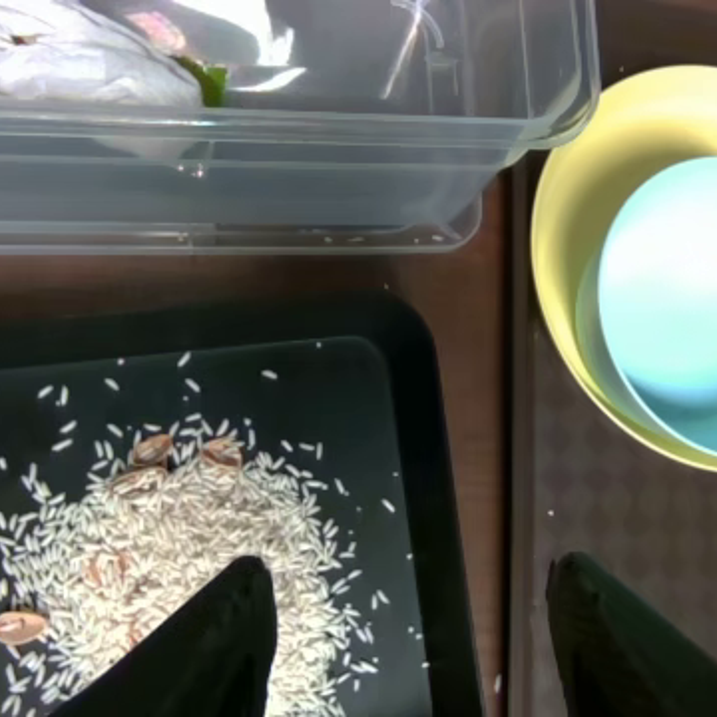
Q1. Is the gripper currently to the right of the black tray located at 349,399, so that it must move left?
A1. yes

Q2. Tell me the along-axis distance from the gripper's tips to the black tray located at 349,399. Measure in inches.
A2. Close to 6.2 inches.

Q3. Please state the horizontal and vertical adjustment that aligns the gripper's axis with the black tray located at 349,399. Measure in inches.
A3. It's 0.9 inches to the left and 2.3 inches down in the gripper's frame.

